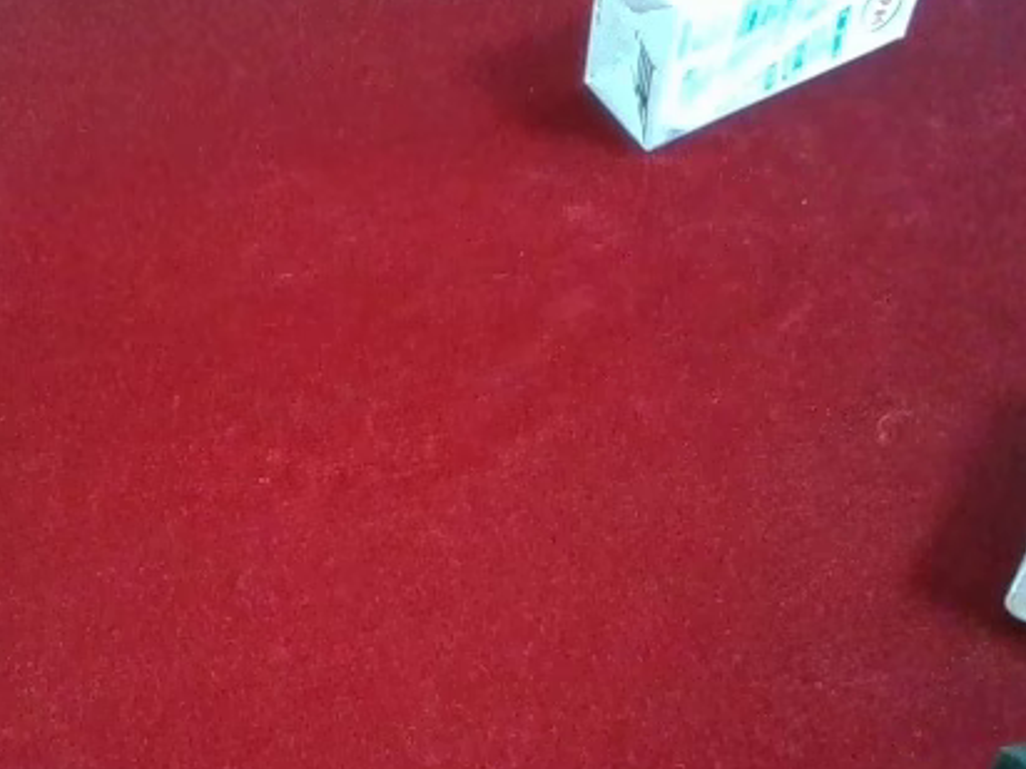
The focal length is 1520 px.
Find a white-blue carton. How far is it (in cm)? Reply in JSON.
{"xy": [755, 13], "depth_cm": 48.4}
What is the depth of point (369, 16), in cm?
56.4
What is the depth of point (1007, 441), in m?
0.44
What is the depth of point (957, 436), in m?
0.44
